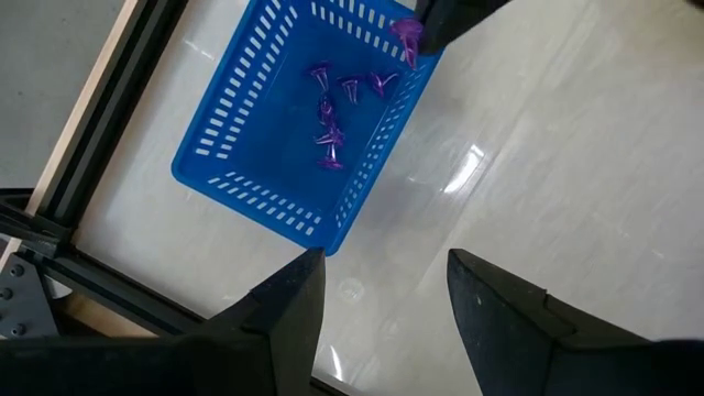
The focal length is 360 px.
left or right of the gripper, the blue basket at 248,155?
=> left
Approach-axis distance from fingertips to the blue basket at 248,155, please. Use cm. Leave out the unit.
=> 16.2
